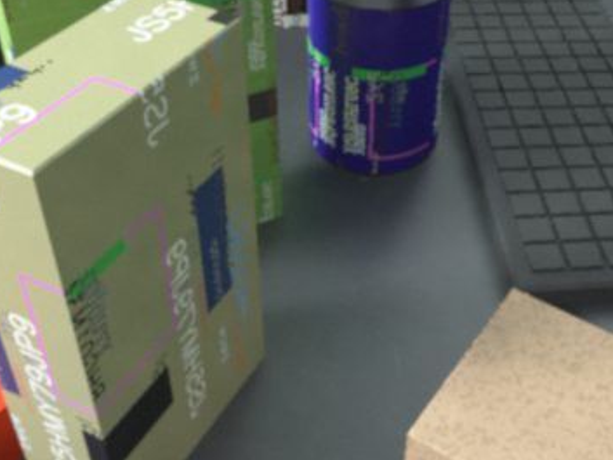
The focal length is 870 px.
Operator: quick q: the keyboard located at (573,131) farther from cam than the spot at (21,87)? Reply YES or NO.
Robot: YES
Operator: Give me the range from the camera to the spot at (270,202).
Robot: Its depth is about 0.446 meters.
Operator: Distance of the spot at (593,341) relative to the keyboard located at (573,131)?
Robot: About 0.219 meters.
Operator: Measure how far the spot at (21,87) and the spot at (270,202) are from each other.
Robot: Around 0.209 meters.
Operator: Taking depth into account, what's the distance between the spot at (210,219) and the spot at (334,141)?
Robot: Somewhere around 0.176 meters.
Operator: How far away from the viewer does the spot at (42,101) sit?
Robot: The depth is 0.242 meters.
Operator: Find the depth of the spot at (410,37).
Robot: It's 0.417 meters away.
